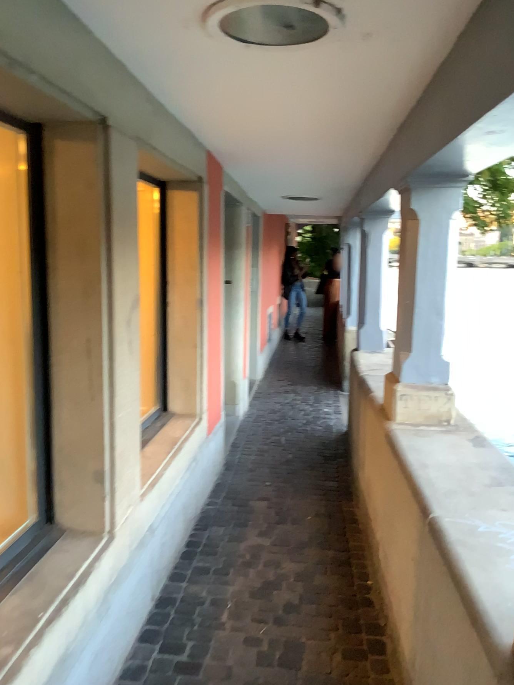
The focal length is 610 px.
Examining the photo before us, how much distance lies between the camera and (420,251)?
2813 millimetres

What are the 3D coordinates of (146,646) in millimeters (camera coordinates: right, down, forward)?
(-408, 1121, 2257)

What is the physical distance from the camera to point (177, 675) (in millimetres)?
2114

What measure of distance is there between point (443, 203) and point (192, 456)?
1804 mm

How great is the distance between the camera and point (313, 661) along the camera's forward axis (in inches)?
87.6

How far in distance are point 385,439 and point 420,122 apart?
54.3 inches

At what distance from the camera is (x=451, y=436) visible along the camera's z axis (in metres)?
2.60

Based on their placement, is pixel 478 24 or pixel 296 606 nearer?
pixel 478 24

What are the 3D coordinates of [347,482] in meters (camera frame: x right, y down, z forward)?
(0.60, 0.93, 4.05)

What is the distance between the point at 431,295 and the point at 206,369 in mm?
1571

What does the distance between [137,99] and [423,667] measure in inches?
82.9

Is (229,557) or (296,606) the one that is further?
(229,557)

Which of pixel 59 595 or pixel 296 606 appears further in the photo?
pixel 296 606

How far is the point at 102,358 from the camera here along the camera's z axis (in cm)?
207

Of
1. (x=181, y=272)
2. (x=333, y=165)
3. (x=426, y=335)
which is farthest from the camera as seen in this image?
(x=333, y=165)

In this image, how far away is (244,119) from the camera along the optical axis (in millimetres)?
2827

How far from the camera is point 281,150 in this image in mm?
3640

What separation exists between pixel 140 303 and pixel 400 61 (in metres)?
1.81

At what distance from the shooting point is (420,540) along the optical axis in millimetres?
1871

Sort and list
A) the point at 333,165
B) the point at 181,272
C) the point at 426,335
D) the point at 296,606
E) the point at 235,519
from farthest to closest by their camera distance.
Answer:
1. the point at 333,165
2. the point at 181,272
3. the point at 235,519
4. the point at 426,335
5. the point at 296,606

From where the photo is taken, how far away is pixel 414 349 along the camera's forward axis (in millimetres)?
2899

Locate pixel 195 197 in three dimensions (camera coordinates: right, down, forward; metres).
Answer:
(-0.36, -0.86, 3.62)

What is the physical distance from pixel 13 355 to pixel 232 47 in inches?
49.4
